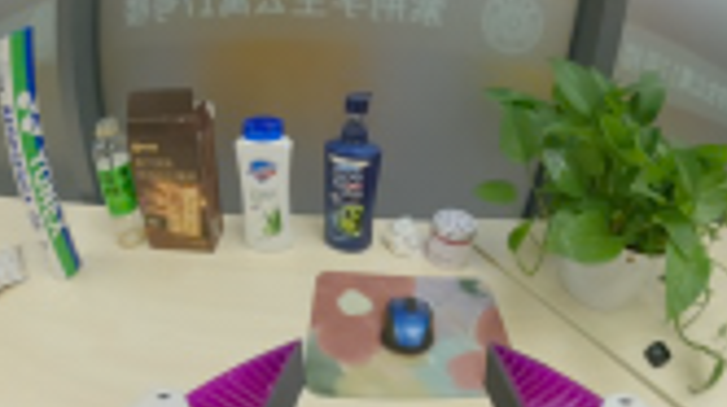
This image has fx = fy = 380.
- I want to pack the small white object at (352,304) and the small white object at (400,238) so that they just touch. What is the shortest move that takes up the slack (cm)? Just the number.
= 10.8
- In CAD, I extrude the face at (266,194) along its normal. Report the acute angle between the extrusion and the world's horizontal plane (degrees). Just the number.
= 2
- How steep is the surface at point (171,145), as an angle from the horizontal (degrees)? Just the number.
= 90
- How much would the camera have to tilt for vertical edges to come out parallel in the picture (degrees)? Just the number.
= 31
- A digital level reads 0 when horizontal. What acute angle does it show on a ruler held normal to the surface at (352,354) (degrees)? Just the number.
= 90
